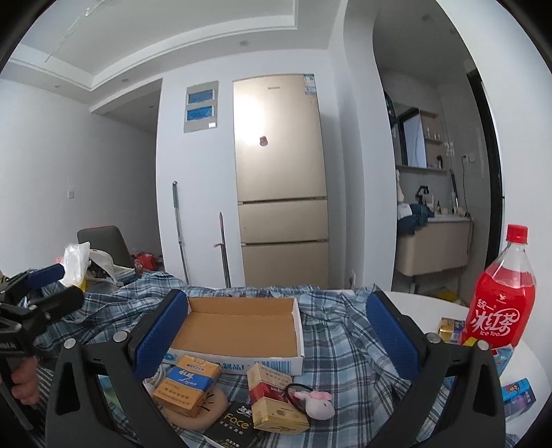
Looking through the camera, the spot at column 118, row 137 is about 7.8 feet away.
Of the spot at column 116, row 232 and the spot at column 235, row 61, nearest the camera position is the spot at column 116, row 232.
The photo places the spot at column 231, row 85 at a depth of 5.2 feet.
